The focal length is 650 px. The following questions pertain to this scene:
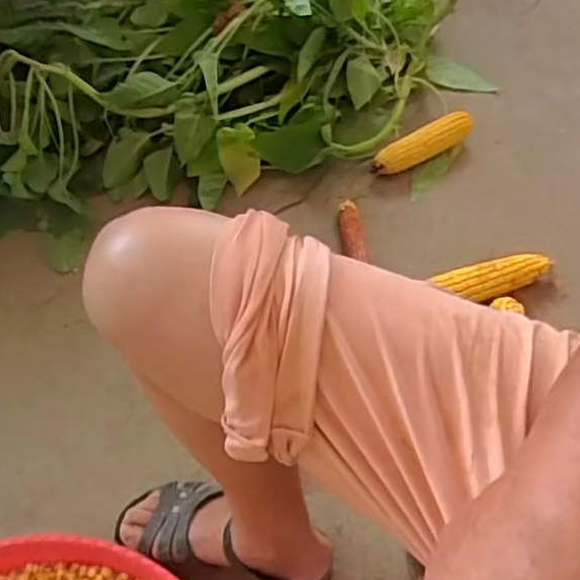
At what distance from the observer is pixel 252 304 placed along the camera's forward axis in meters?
0.371

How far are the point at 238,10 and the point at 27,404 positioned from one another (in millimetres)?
623

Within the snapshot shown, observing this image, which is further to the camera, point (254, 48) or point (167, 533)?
point (254, 48)

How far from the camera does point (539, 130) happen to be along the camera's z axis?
1.086 m

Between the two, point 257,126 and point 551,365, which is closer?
point 551,365

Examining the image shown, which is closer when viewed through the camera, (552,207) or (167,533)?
(167,533)

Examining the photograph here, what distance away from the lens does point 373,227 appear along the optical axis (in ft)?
3.158

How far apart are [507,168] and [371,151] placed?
22.0 centimetres

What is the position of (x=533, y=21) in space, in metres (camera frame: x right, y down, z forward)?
(0.458, -0.505, 1.208)

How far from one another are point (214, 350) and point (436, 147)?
2.427 feet

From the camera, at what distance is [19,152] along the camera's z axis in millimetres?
896

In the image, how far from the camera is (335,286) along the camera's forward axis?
1.254 feet

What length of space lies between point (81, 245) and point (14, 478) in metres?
0.334

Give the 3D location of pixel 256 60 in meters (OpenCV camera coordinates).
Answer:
(-0.051, -0.354, 0.981)

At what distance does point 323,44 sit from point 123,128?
1.084 ft

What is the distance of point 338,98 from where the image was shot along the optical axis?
1.022 meters

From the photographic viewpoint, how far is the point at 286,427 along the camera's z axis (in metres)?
0.391

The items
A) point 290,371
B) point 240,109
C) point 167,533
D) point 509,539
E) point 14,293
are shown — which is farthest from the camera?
point 240,109

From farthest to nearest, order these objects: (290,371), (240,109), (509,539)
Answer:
(240,109)
(290,371)
(509,539)

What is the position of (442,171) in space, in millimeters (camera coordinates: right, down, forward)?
(242, -190, 1031)

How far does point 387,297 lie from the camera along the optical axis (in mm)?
390

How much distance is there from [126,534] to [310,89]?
676mm

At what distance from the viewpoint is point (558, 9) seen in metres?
1.246
